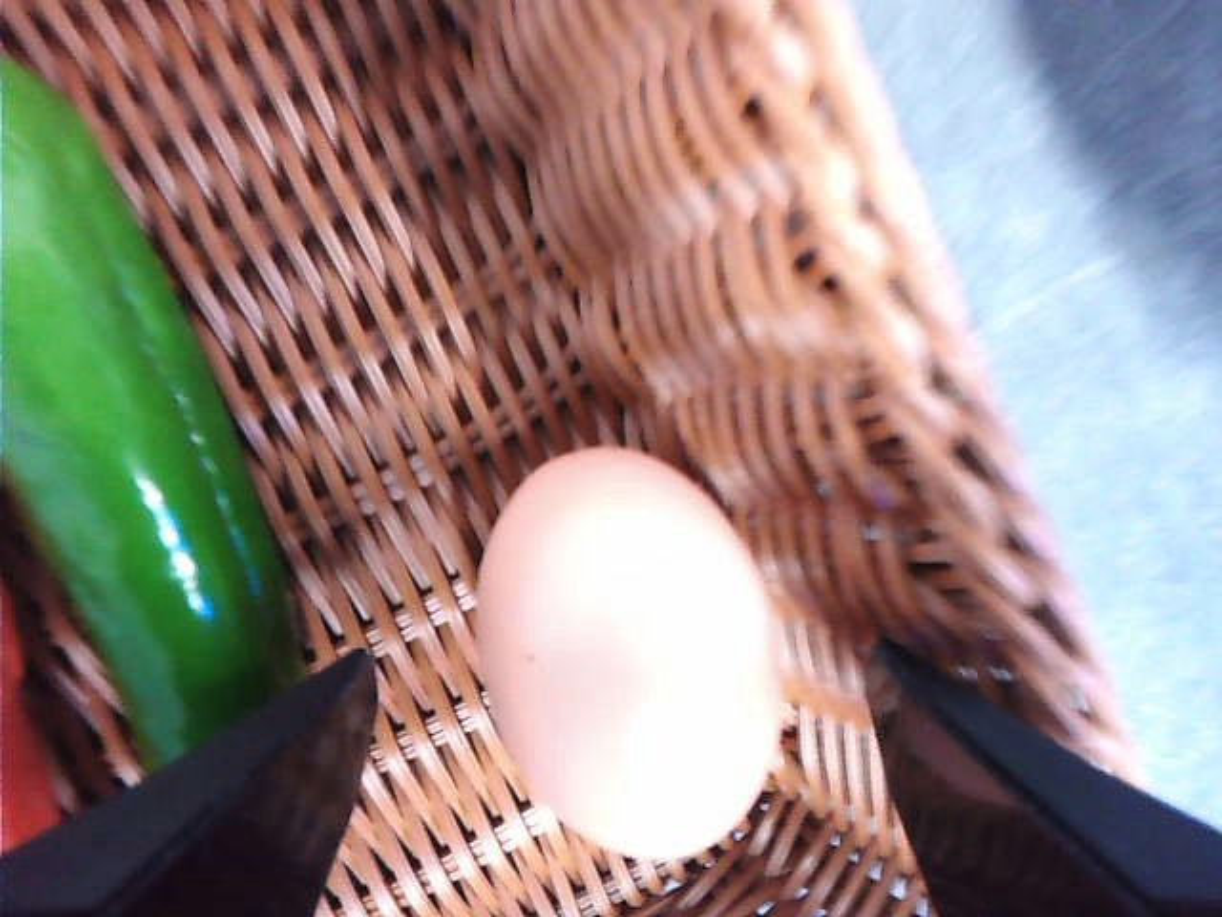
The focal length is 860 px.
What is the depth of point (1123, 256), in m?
0.173
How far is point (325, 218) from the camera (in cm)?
13.9
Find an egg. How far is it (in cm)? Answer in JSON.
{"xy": [627, 650], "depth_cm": 11.9}
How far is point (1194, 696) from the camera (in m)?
0.189
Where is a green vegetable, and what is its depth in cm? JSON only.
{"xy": [125, 478], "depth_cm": 11.0}
